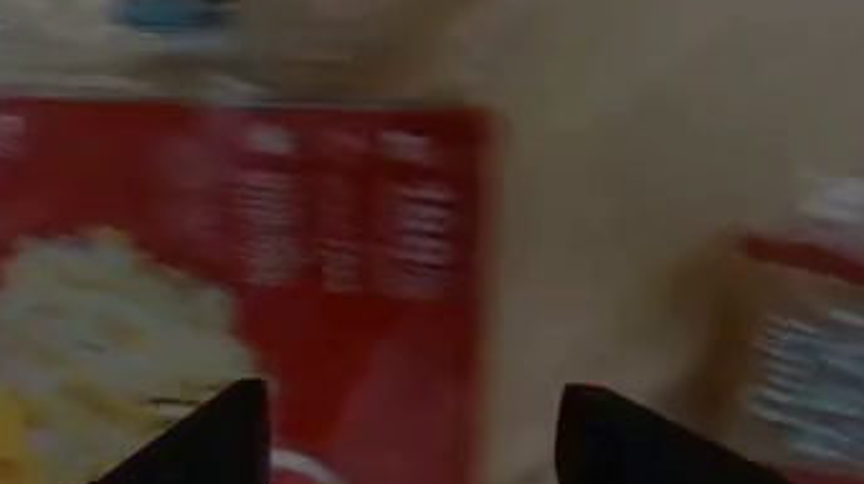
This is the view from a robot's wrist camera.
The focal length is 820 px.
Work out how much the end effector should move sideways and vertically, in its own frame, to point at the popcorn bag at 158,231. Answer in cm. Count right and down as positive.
[-3.7, -2.2]
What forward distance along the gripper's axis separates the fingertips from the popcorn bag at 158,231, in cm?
1.4
